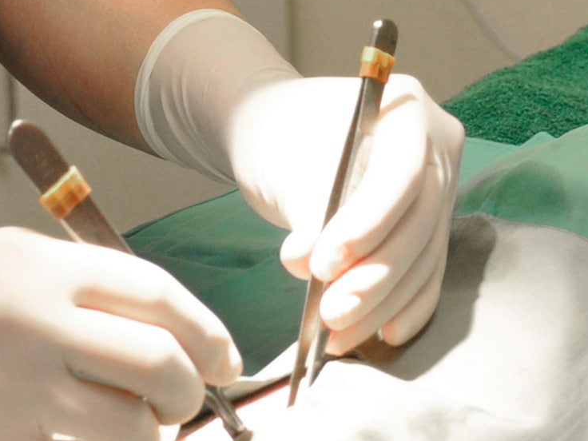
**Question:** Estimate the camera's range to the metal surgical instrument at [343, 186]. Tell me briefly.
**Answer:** 51.9 cm.

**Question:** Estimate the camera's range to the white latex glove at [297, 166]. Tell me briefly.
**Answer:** 56.7 cm.

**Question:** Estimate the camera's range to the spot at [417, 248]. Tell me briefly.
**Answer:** 51.6 cm.

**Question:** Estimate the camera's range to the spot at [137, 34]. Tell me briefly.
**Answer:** 70.2 cm.

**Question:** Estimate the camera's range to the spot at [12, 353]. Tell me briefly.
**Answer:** 44.0 cm.

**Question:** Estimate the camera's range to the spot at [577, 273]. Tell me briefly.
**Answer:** 51.7 cm.

